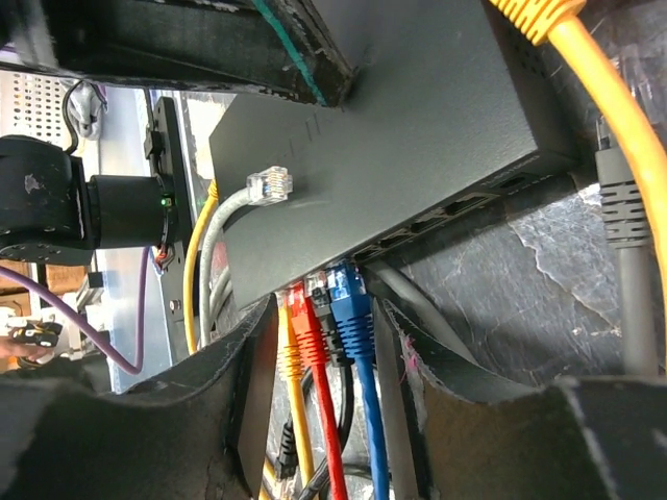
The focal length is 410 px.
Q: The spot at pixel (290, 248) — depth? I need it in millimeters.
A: About 163 mm.
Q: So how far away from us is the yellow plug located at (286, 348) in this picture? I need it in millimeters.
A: About 176 mm.
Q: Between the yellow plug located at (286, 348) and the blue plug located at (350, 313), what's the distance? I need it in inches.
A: About 1.6 in.
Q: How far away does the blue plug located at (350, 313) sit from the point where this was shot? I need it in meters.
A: About 0.154 m.
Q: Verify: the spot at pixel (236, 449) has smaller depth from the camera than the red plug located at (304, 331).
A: Yes.
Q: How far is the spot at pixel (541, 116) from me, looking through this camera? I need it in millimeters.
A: About 93 mm.
